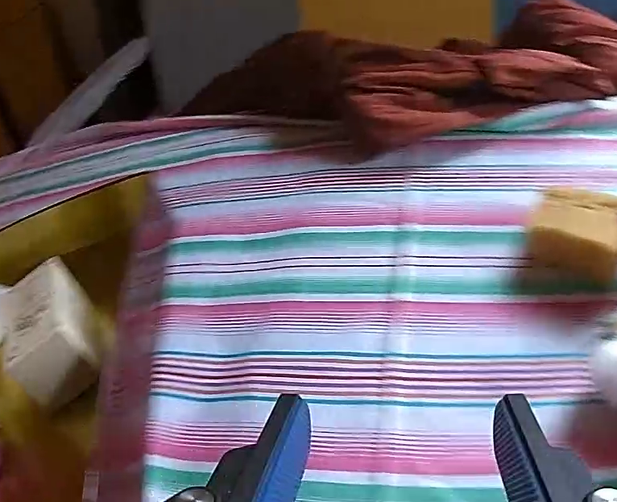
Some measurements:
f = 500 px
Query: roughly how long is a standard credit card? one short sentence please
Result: a standard credit card is about 8.6 cm long.
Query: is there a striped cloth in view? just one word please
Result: yes
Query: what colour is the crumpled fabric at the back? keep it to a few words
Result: dark reddish brown
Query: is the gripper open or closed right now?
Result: it's open
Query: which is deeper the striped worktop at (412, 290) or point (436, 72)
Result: point (436, 72)
